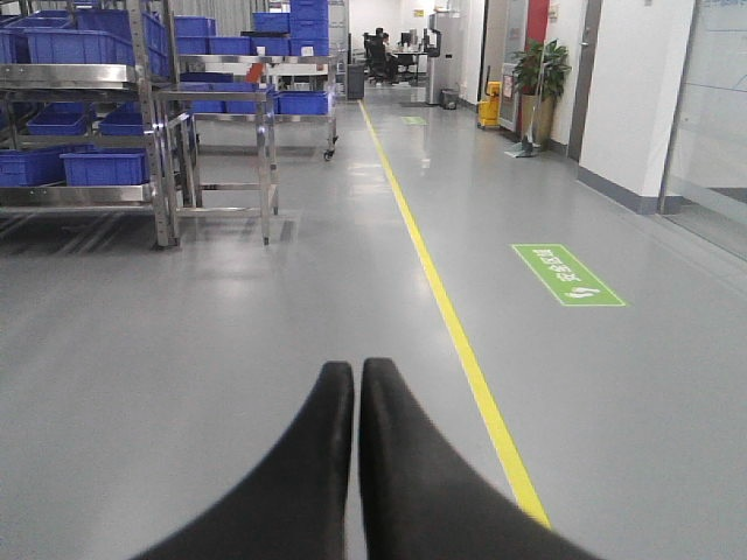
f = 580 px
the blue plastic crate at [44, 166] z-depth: 276cm
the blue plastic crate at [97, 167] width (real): 17cm
